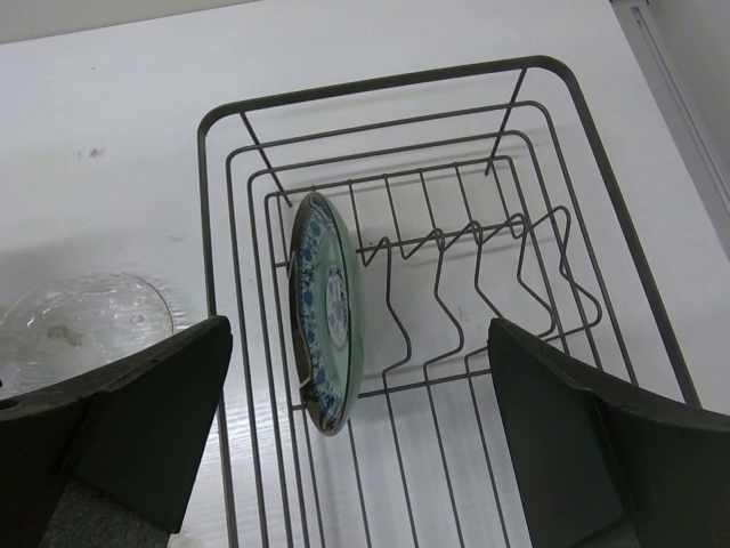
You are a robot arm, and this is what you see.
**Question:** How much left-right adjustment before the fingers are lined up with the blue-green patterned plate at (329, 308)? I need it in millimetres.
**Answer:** left 26 mm

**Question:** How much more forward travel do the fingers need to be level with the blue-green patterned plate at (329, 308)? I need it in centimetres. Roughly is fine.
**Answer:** about 9 cm

